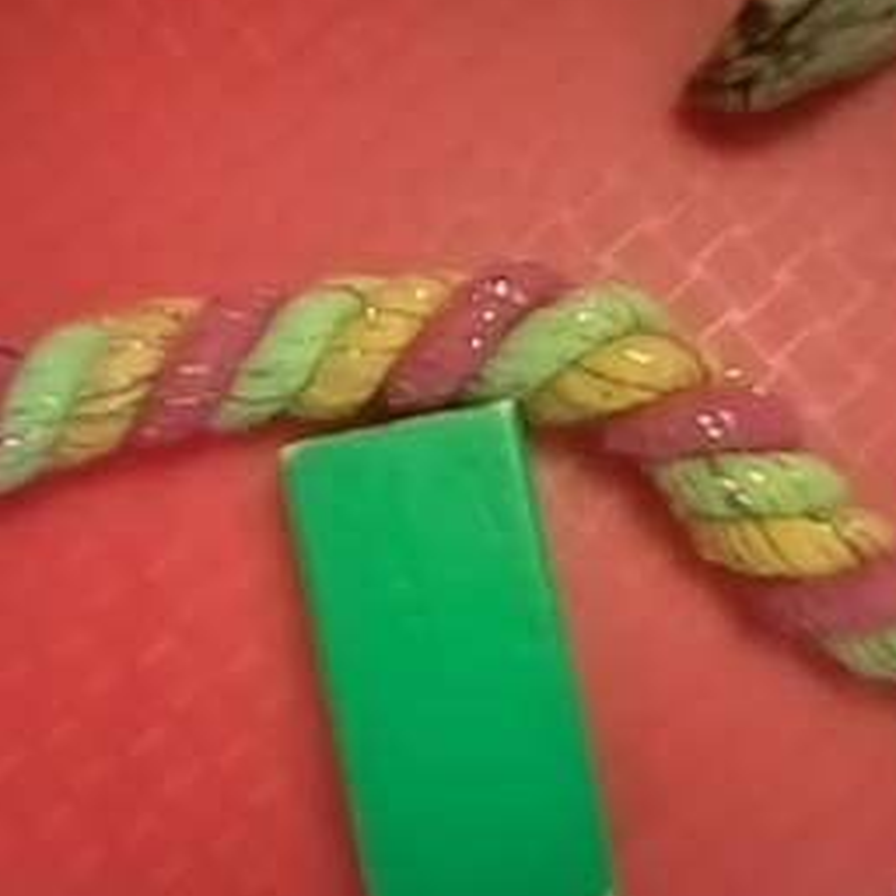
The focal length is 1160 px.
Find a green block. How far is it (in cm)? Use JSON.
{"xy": [425, 568], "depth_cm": 13.3}
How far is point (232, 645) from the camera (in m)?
0.147
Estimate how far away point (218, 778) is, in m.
0.146
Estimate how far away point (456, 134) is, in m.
0.150
